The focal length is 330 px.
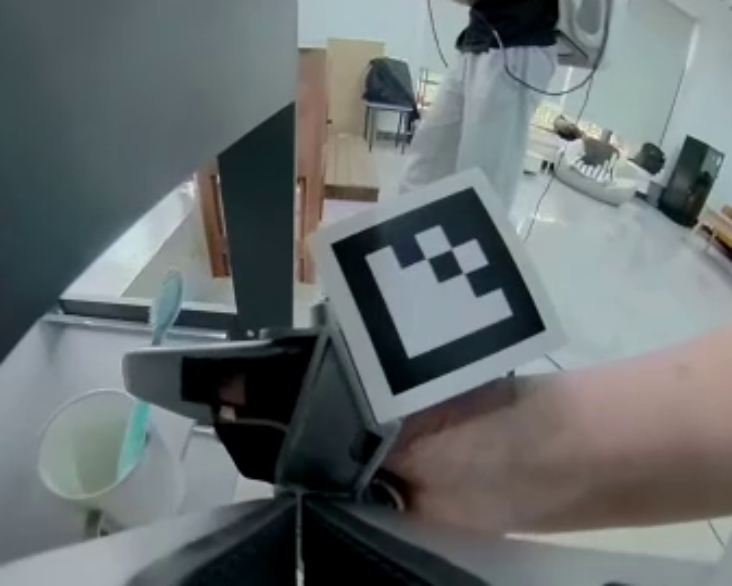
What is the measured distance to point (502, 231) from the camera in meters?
0.107

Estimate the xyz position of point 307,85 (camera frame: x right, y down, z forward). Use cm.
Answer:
(-13.3, -55.7, 80.9)

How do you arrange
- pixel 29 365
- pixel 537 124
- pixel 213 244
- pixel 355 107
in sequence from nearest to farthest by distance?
1. pixel 29 365
2. pixel 213 244
3. pixel 355 107
4. pixel 537 124

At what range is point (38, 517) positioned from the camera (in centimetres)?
16.5

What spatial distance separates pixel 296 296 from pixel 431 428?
1.047 m

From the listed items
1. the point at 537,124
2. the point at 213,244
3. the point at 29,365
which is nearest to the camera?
the point at 29,365

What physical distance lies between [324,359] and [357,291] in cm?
2.3

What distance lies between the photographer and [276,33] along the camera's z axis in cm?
15.6

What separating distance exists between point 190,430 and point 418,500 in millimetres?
231

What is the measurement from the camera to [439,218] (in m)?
0.106

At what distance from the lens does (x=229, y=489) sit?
1.407 ft

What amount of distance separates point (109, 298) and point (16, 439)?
0.684 feet

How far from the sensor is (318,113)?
86.0 cm

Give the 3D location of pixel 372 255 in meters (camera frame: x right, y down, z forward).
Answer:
(0.002, -0.012, 0.103)

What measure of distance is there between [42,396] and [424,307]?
1.355ft

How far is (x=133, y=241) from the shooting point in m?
0.730

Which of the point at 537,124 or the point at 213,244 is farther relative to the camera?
the point at 537,124

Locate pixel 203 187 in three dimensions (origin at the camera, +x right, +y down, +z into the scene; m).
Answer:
(-0.502, -0.351, 0.948)

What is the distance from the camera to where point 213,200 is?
0.985 meters

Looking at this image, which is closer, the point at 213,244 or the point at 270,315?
the point at 270,315

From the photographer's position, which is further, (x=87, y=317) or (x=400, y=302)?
(x=87, y=317)

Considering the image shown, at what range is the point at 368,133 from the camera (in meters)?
3.238

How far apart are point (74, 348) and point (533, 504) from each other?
18.05 inches
